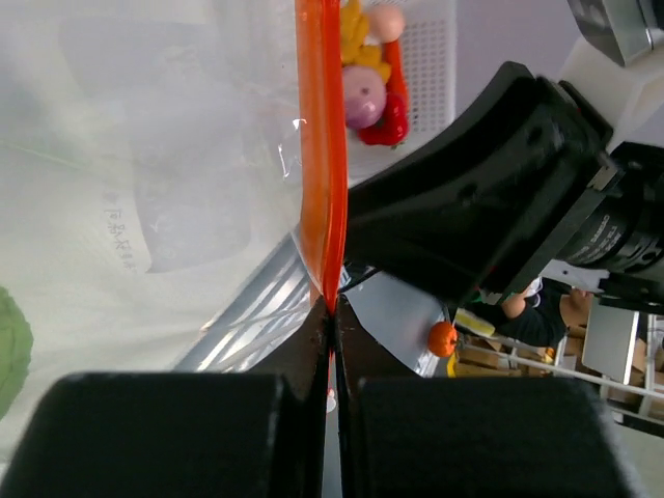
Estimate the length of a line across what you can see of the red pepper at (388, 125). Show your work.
Physical size ~ 6.5 cm
Endpoints: (374, 144), (405, 105)
Size in pixels = sqrt((405 - 374)**2 + (144 - 105)**2) = 50 px
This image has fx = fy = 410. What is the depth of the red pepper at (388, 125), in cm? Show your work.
Depth = focal length * physical size / size in pixels = 410 * 6.5 / 50 = 53.3 cm
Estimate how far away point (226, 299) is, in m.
0.442
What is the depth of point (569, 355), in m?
3.633
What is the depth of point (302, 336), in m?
0.102
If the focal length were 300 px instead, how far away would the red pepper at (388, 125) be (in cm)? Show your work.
Depth = focal length * physical size / size in pixels = 300 * 6.5 / 50 = 39.0 cm
